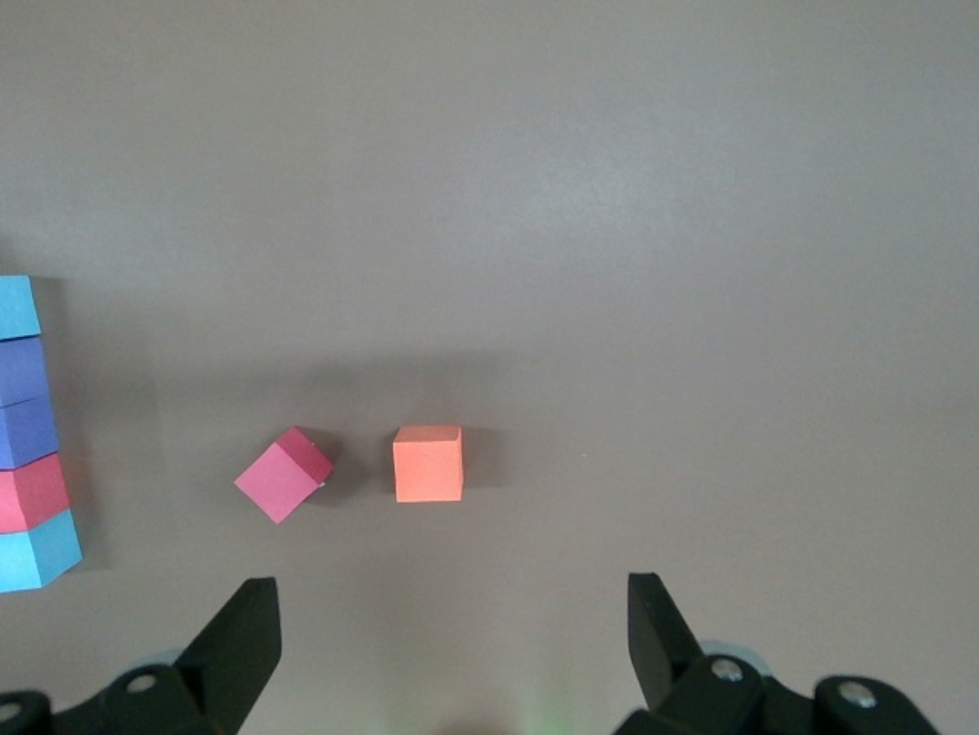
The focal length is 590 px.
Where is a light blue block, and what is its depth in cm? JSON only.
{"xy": [19, 313], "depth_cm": 57.0}
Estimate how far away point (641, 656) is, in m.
0.132
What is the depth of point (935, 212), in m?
0.577
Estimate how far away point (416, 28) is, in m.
0.547
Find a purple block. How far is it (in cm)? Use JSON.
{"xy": [22, 356], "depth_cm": 57.6}
